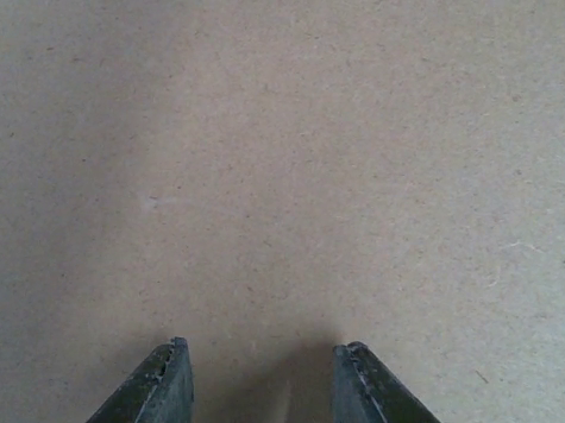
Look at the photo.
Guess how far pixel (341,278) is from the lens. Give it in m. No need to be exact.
Roughly 0.11 m

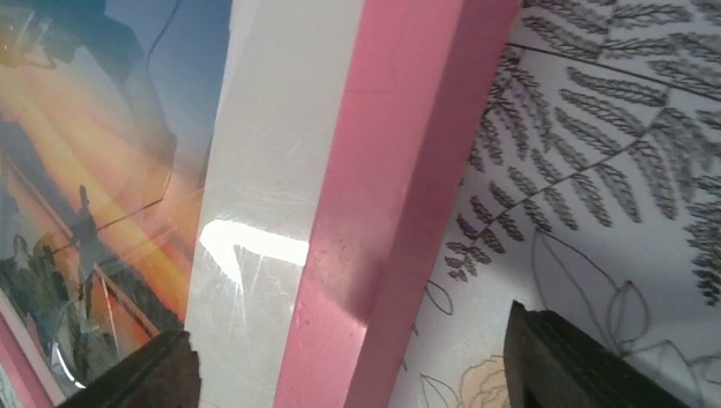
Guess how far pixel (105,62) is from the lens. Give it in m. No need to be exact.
Roughly 0.19 m

